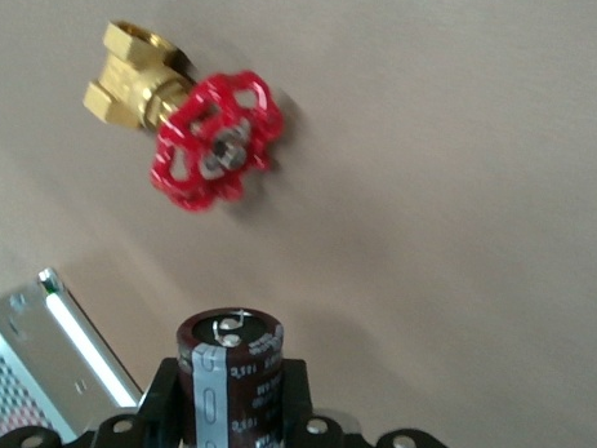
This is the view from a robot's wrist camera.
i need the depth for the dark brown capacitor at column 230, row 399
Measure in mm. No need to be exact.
130
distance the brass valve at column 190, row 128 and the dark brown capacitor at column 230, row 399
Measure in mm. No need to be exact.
79
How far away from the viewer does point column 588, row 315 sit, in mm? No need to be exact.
174
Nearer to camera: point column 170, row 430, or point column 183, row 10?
point column 170, row 430
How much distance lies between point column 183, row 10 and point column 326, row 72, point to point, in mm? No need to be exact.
61
